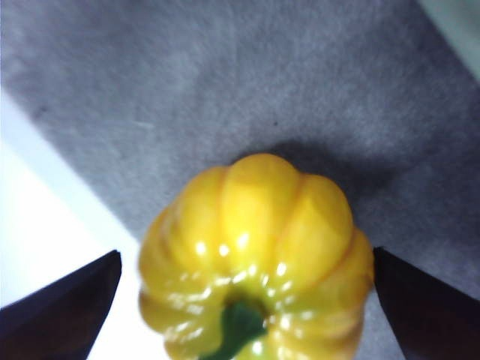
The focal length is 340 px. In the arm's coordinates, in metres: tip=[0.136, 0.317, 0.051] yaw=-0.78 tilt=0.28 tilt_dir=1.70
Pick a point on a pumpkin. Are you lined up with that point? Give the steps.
Pumpkin: pixel (251, 248)
Where the gripper would land: (248, 260)
Offset right in the image ≈ 0.006 m
Offset up in the image ≈ 0.016 m
Image right, in the arm's axes = (cos(yaw), sin(yaw)) = (cos(-0.78), sin(-0.78)) = (0.711, -0.703)
Image up, in the arm's axes = (-sin(yaw), cos(yaw)) = (0.703, 0.711)
Move = offset right · image right + offset up · image up = 0.006 · (0.711, -0.703) + 0.016 · (0.703, 0.711) = (0.016, 0.007) m
Goal = tip + move = (0.136, 0.317) + (0.016, 0.007) = (0.152, 0.324) m
Distance to move = √(0.016² + 0.007²) = 0.017 m
Lined up (within 0.02 m)? 0.017 < 0.02, so yes
